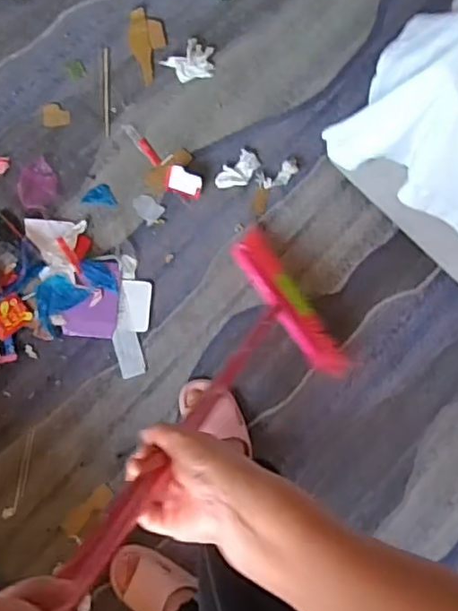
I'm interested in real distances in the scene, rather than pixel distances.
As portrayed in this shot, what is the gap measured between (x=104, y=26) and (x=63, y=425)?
81.3cm

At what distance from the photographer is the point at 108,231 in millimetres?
1169

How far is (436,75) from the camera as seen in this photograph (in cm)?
80.4

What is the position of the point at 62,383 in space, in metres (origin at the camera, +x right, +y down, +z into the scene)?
(-0.320, 0.149, 1.159)

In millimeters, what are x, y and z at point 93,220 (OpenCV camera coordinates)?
(-268, -168, 1167)

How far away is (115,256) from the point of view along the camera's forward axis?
116.4 centimetres

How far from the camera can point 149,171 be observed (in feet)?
3.91

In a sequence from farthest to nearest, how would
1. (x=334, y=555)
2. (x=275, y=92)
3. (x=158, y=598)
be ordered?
(x=275, y=92) > (x=158, y=598) > (x=334, y=555)

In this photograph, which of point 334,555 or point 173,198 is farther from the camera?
point 173,198

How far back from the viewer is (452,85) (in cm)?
79.6

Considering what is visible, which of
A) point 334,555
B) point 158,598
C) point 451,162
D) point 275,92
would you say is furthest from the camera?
point 275,92

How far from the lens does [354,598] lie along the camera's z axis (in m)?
0.38

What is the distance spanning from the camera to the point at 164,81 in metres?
1.21

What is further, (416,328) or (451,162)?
(416,328)

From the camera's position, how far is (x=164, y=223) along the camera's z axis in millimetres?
1184

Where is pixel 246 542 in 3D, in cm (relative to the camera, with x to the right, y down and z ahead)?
(1.1, 15.7, 41.7)

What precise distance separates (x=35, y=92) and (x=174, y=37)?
310 millimetres

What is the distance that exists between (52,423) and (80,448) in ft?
0.23

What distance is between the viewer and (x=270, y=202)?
48.33 inches

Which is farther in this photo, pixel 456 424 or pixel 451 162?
pixel 456 424

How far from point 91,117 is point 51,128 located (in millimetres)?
84

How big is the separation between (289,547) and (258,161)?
93.5cm

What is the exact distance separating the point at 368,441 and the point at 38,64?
3.306 feet
